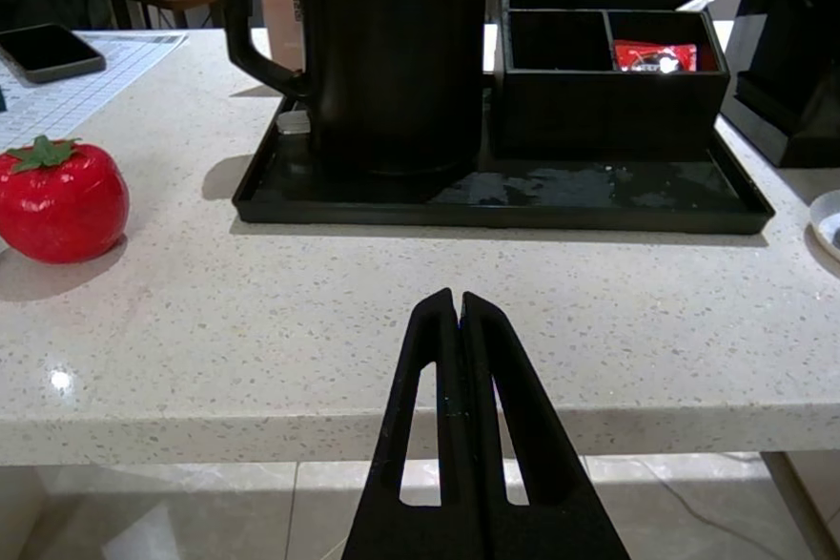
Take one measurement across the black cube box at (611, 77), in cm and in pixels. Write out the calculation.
True span ~ 17.0 cm
Edges: (495, 77), (728, 77)
Apparent span = 728 - 495 = 233 px
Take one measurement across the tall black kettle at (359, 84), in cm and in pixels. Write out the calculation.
True span ~ 16.0 cm
Edges: (266, 84), (481, 84)
Apparent span = 481 - 266 = 215 px
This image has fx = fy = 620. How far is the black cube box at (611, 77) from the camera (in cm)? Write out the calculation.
Distance from the camera = focal length * true span / apparent span = 620 * 17.0 / 233 = 45.2 cm
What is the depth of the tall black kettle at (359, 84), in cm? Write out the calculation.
Distance from the camera = focal length * true span / apparent span = 620 * 16.0 / 215 = 46.1 cm
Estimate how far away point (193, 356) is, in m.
0.340
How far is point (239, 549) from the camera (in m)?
1.245
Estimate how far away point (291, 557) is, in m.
1.233
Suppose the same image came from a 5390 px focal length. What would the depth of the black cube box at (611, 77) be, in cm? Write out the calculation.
Distance from the camera = focal length * true span / apparent span = 5390 * 17.0 / 233 = 393.3 cm
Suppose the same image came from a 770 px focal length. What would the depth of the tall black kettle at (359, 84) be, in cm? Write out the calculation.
Distance from the camera = focal length * true span / apparent span = 770 * 16.0 / 215 = 57.3 cm
